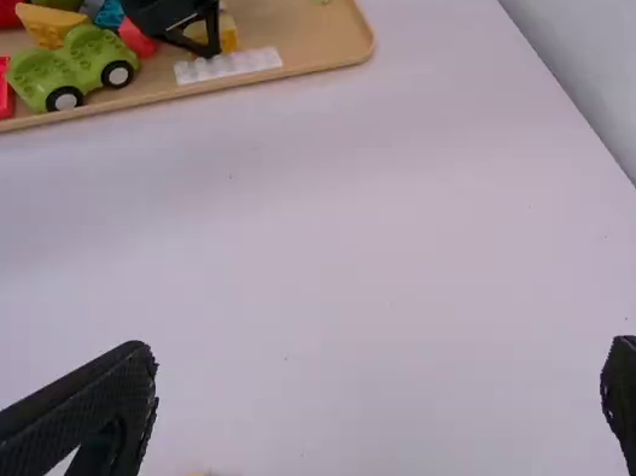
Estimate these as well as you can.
[request] Suppose the image is cut in two down the middle and only the left piece is saved. Is the green wheeled car located at x=52, y=78 in the saved piece?
(a) yes (b) no
[reply] (a)
[request] If a grasp were aimed at the exact centre of this view, on which side of the block located at x=132, y=41 would the gripper close, left or right?
(a) left (b) right
[reply] (b)
[request] Does the block located at x=132, y=41 lie within pixel columns width / 2 to width?
(a) no (b) yes
[reply] (a)
